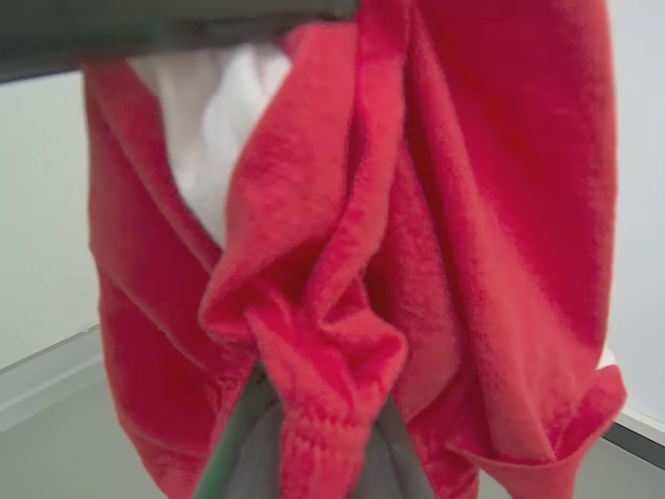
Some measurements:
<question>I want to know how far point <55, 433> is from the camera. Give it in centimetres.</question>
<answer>72.7</answer>
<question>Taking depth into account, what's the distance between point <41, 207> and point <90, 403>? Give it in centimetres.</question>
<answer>34.0</answer>
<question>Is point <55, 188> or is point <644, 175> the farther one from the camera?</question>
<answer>point <55, 188></answer>
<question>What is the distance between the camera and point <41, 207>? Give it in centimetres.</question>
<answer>65.7</answer>
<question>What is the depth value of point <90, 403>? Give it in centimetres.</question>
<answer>74.2</answer>
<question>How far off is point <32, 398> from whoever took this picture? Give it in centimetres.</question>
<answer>68.7</answer>
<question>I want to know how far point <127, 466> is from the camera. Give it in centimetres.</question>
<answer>67.1</answer>
